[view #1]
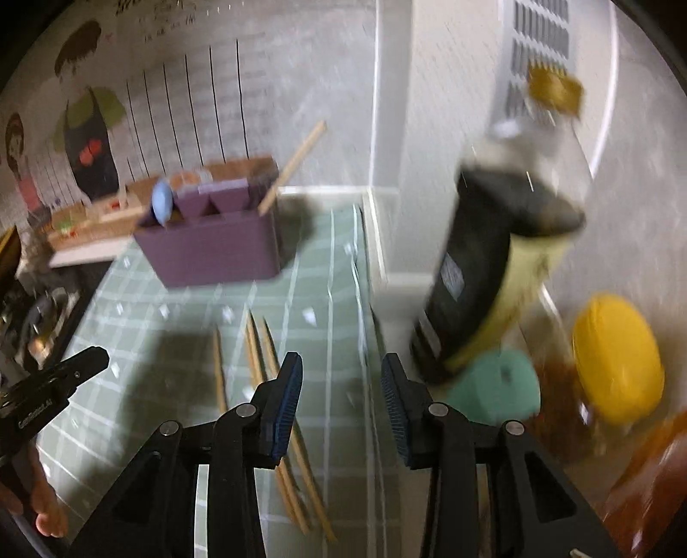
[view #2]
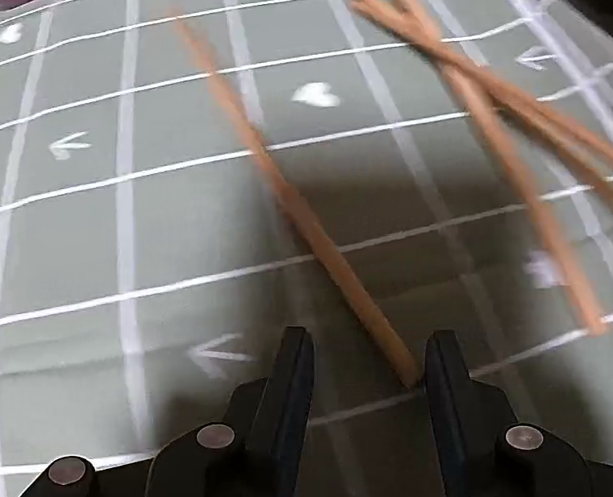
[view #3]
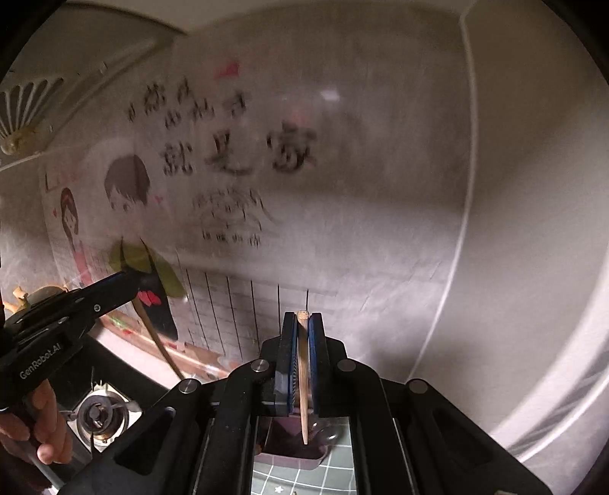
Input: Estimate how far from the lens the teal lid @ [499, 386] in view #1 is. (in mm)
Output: about 122 mm
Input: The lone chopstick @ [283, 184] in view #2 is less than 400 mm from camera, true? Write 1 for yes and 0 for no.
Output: 1
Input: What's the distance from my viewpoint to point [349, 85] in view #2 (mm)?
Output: about 187 mm
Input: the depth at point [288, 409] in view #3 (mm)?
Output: about 68 mm
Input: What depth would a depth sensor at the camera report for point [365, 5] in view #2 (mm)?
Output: about 214 mm
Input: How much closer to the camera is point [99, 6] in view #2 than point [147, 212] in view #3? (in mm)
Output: 105 mm
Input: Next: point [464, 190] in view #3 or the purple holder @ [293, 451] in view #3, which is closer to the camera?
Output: point [464, 190] in view #3
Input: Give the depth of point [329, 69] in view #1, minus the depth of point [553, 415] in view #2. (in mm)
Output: 136 mm
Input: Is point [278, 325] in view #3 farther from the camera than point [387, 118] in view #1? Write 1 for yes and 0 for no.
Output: 1
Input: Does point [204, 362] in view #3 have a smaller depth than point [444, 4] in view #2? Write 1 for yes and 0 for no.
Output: 0
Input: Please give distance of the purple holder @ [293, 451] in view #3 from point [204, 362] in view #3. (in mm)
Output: about 291 mm
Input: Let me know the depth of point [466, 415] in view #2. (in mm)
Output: about 86 mm
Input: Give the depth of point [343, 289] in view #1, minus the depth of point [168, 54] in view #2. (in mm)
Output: 110 mm
